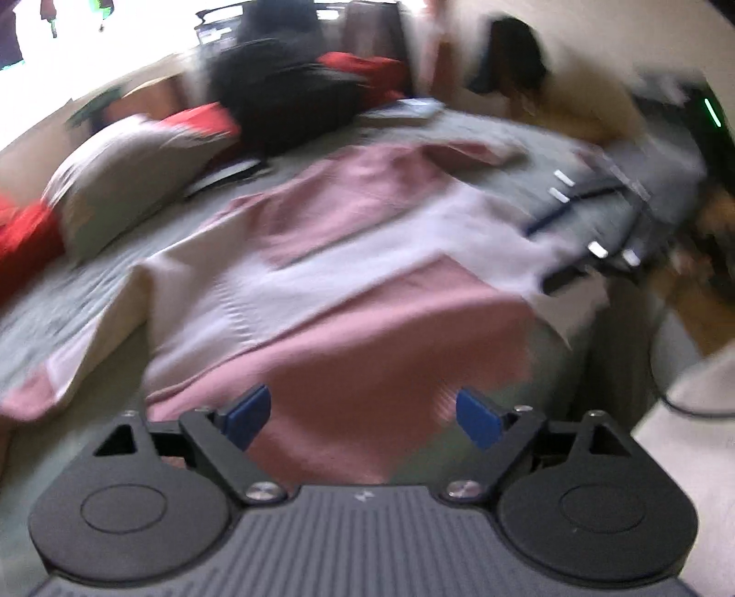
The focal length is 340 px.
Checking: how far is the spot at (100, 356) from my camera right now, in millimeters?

275 mm

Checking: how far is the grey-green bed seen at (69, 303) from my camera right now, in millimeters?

415 mm

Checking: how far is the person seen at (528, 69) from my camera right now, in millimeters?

1087 mm

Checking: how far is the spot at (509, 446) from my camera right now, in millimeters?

77 mm

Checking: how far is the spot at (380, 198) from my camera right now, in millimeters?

434 mm

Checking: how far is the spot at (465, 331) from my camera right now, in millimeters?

255 mm

